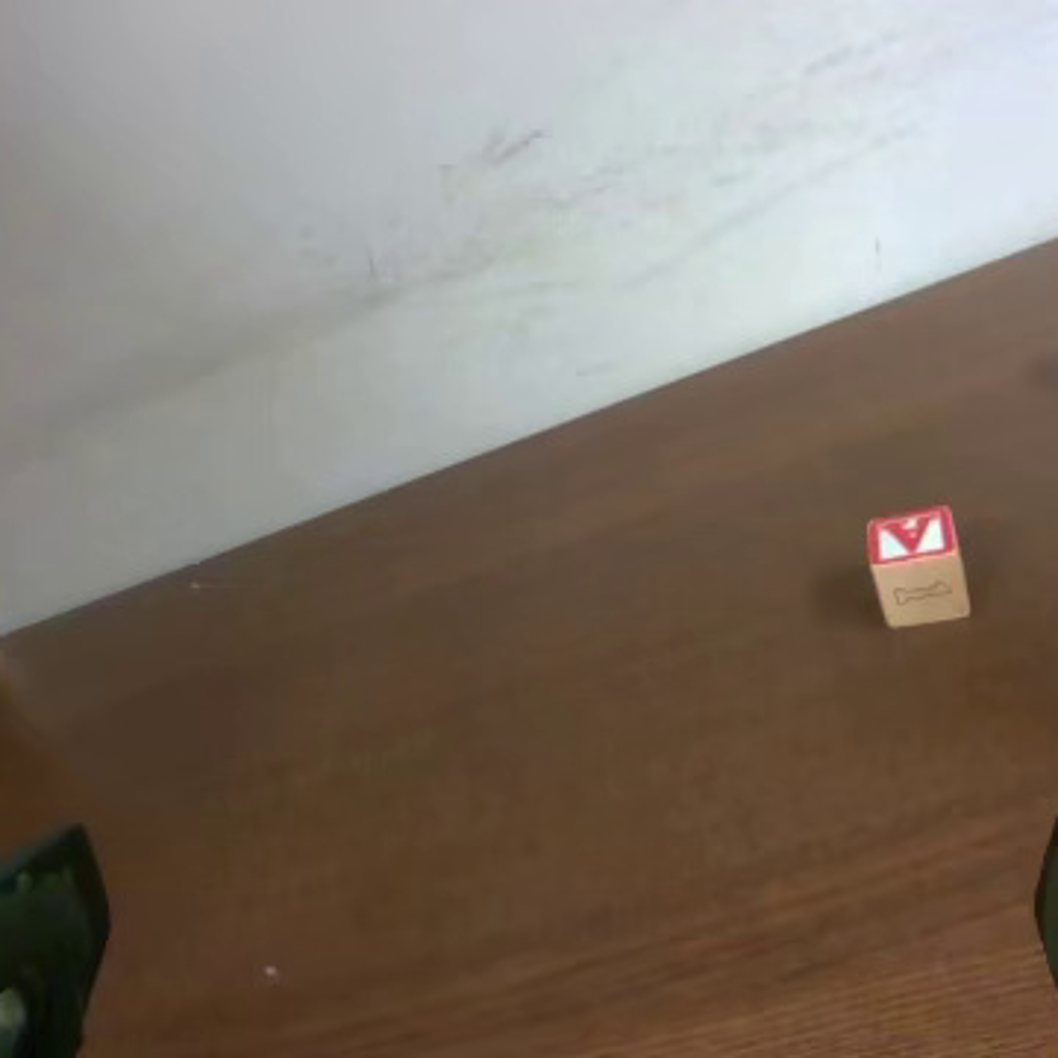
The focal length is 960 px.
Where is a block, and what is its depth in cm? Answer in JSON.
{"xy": [918, 571], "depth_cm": 33.7}
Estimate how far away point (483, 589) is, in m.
0.499
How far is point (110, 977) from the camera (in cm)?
36.2
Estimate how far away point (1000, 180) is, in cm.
56.5
